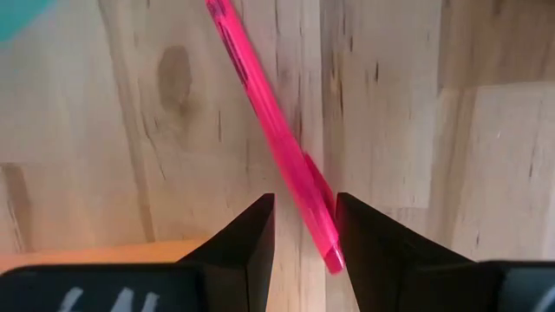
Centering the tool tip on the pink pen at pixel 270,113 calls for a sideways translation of 1.6 cm left.
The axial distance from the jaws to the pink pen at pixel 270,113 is 2.1 cm.
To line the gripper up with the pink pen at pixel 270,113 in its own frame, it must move 3.1 cm up.
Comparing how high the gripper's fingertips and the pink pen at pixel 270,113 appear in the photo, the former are lower.
